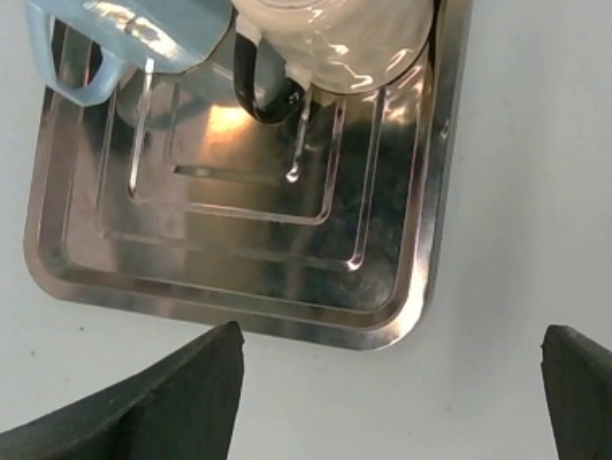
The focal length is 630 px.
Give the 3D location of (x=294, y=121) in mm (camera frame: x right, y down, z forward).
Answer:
(-5, -62, 370)

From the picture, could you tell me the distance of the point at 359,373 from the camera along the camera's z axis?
342 mm

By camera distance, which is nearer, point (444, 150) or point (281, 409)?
point (444, 150)

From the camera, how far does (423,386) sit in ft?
1.076

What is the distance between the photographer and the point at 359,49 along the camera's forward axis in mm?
309

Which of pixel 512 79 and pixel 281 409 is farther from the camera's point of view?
pixel 281 409

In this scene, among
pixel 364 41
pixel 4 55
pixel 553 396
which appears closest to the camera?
pixel 553 396

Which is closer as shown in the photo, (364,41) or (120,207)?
(364,41)

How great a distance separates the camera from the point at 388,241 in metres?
0.342

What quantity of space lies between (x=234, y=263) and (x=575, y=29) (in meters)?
0.226

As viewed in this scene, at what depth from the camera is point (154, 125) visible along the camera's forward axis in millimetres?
405

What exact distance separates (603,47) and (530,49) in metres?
0.037

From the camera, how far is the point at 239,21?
29.9 cm

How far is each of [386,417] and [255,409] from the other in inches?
3.05

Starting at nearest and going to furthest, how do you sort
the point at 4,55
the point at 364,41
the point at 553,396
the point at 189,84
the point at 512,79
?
the point at 553,396 → the point at 364,41 → the point at 512,79 → the point at 189,84 → the point at 4,55

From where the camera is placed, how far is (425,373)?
1.076 feet

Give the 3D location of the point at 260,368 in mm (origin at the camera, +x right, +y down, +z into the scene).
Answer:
(-25, 80, 364)

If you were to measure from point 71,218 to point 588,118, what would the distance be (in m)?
0.314

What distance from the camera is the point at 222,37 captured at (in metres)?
0.394

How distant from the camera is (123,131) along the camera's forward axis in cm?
41.3

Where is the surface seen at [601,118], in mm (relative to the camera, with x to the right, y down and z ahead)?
(150, -57, 306)

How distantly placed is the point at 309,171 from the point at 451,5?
0.387ft
